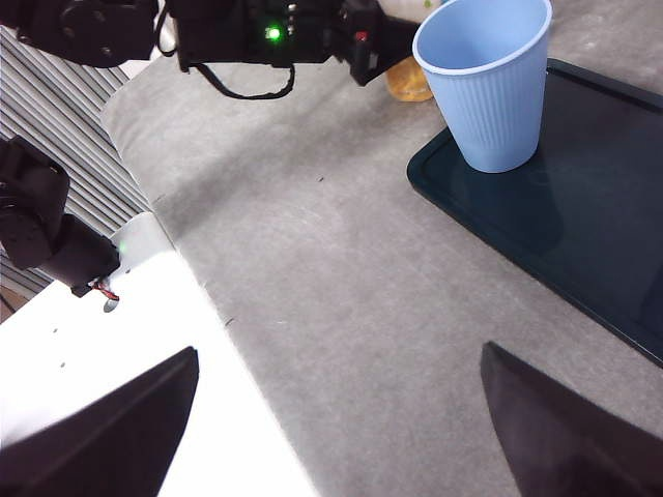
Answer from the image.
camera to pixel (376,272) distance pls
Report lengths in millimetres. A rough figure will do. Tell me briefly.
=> Close to 354 mm.
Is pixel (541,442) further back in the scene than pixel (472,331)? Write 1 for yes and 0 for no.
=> 0
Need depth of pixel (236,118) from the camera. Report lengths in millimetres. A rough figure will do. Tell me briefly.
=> About 556 mm from the camera.
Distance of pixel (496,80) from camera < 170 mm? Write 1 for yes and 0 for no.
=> 0
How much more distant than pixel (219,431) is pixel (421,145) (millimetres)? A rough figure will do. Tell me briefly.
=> 76 mm.
